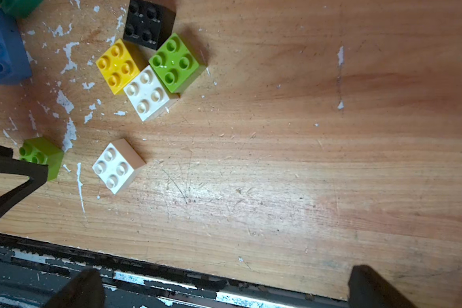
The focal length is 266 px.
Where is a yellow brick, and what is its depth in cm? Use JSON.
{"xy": [117, 67], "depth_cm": 22.8}
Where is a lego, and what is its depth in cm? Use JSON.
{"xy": [147, 91], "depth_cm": 22.2}
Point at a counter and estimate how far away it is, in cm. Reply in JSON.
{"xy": [388, 62], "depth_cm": 18.6}
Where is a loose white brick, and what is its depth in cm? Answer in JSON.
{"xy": [117, 166], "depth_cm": 24.2}
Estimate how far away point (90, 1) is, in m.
0.24
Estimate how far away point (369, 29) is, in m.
0.19
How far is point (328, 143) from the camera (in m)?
0.20
